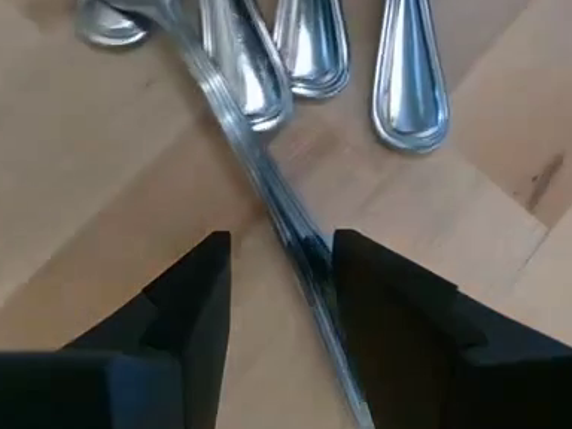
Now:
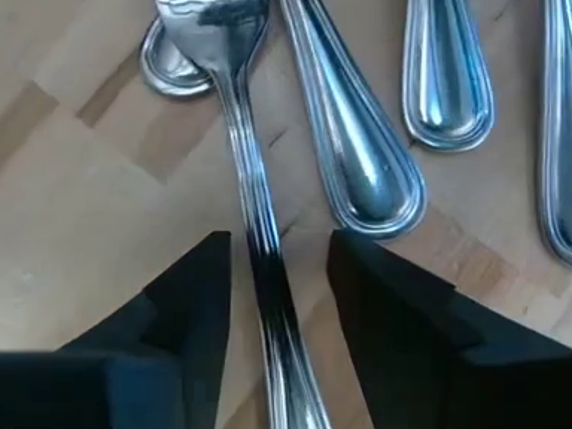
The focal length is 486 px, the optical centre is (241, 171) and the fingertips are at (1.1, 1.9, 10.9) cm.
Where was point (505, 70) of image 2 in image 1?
out of view
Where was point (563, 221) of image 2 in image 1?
[389, 112]
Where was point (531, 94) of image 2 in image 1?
[375, 8]
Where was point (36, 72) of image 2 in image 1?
out of view
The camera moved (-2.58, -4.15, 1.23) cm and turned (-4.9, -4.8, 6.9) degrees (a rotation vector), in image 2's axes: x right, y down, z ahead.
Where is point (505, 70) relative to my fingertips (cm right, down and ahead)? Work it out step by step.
In image 1: out of view, so can't triangulate
Depth ≈ 11.0 cm
Right of the camera = (x − centre x) × depth ÷ focal length = (505 − 241) × 11.0 ÷ 486 = 6.0 cm
Down from the camera = (y − centre y) × depth ÷ focal length = (70 − 171) × 11.0 ÷ 486 = -2.3 cm
From the fingertips = (right, down, depth) − fingertips = (6.0, -2.3, 11.0) − (1.1, 1.9, 10.9) = (4.9, -4.2, 0.1) cm
Is that point where the fingertips would close? no
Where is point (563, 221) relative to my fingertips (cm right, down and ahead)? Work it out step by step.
In image 1: (389, 112)
Lens distortion: small
With the camera's turn undone = (389, 112) rotated by (4.9, 4.8, -6.9) degrees = (426, 46)
Disparity in y = 46 − 221 = -175 px
Pixels from centre = 46 − 171 = -125 px
Depth = (focal length × move down − pixels from centre × move ahead) ÷ disparity = (486 × (-4.15) − (-125) × 1.23) ÷ (-175) = (-2016.9 − (-153.75)) ÷ (-175) = -1863.15 ÷ (-175) = 10.6 cm
Right of the camera = (x − centre x) × depth ÷ focal length = (563 − 241) × 10.6 ÷ 486 = 7.0 cm
Down from the camera = (y − centre y) × depth ÷ focal length = (221 − 171) × 10.6 ÷ 486 = 1.1 cm
From the fingertips = (right, down, depth) − fingertips = (7.0, 1.1, 10.6) − (1.1, 1.9, 10.9) = (5.9, -0.8, -0.3) cm
Is that point where the fingertips would close? no
